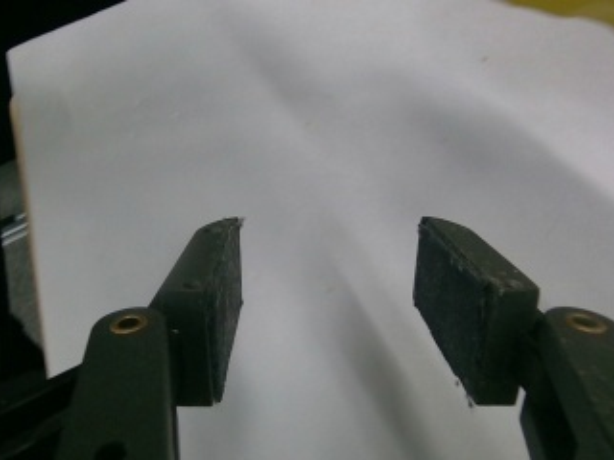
From the lens, the spot at pixel (467, 138) is about 18.6 cm away.
From the lens, the spot at pixel (371, 158) is about 18.7 cm away.
The camera depth at the spot at pixel (221, 43) is 25.6 cm.
